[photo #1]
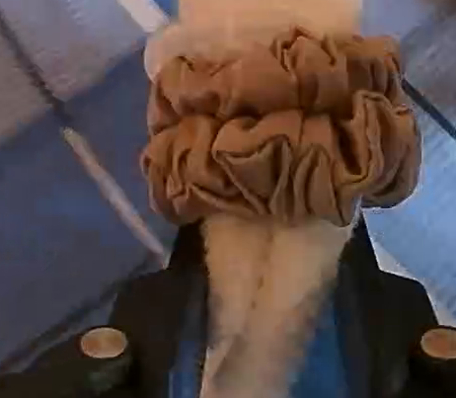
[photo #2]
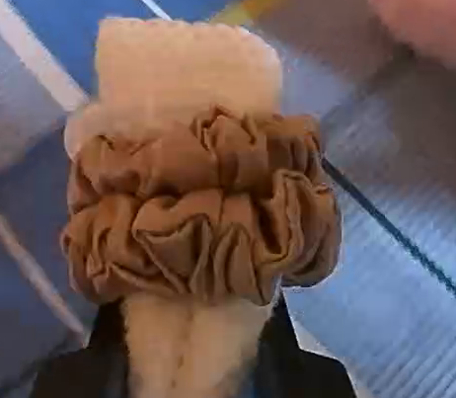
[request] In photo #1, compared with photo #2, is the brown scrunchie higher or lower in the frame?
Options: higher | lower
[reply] higher
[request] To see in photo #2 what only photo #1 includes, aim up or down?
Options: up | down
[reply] down
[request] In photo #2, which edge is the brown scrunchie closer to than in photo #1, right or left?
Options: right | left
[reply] left
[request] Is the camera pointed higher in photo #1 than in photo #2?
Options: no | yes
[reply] no
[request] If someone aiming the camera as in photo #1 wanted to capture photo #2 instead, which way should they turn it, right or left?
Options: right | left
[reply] right
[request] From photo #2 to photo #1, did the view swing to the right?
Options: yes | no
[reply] no
